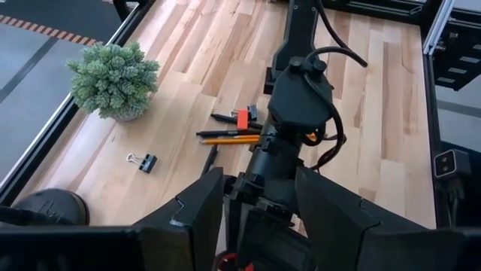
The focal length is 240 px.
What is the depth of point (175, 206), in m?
0.069
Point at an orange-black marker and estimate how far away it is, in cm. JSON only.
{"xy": [243, 119], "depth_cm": 48.9}
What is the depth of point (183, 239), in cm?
5.6
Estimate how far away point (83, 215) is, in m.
0.400
